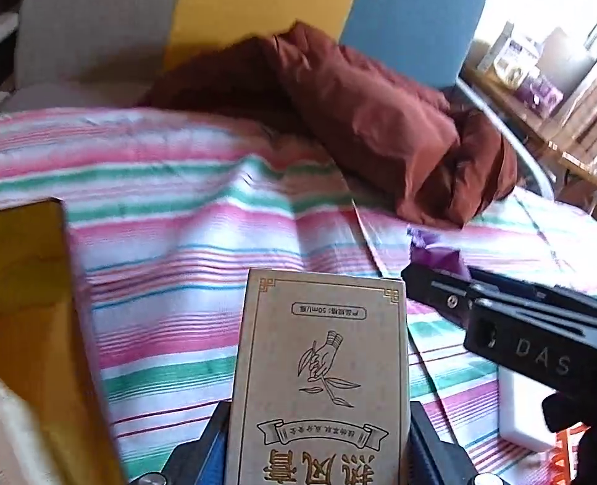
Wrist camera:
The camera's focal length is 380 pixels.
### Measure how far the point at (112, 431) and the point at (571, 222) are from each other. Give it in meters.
0.782 m

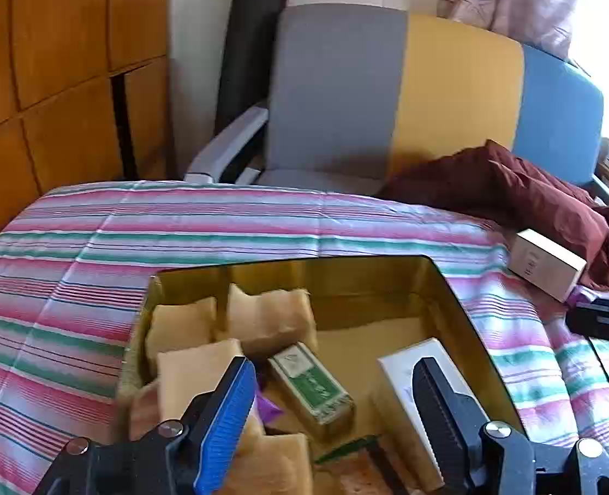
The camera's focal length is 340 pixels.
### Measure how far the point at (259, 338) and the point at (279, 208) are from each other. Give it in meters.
0.258 m

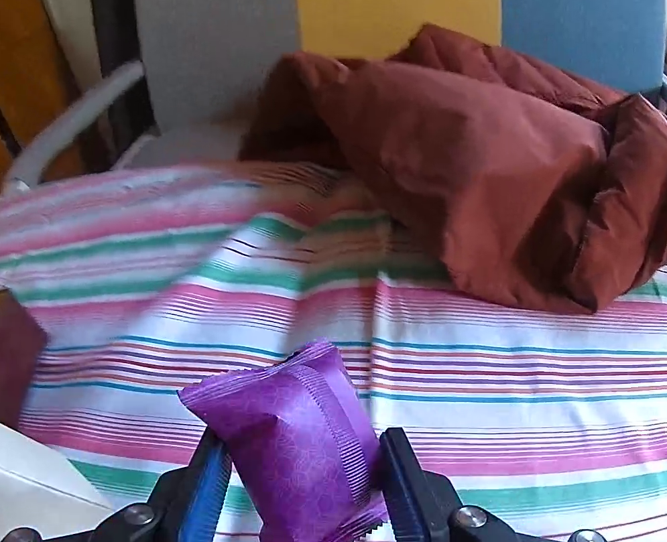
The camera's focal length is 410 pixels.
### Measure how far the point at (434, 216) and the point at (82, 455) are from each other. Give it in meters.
0.231 m

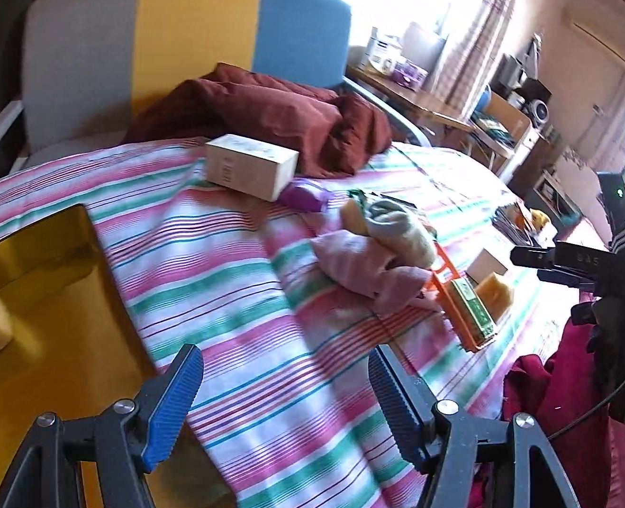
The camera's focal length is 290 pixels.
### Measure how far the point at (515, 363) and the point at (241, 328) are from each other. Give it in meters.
0.340 m

